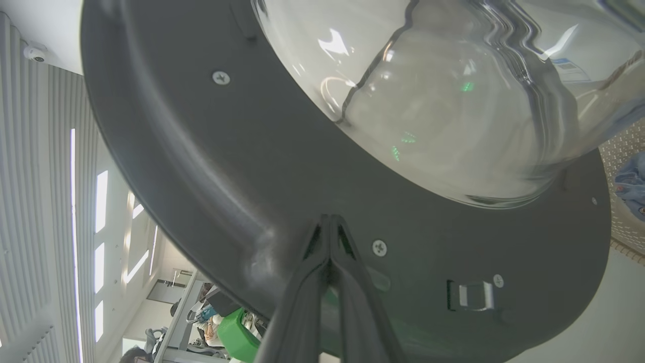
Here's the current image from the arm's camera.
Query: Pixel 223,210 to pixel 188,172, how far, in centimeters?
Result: 2.3 cm
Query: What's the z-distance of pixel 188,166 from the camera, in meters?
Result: 0.107 m
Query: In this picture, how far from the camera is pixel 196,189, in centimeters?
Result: 10.6 cm
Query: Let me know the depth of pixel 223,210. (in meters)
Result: 0.106 m
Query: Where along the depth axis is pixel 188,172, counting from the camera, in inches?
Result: 4.2 in
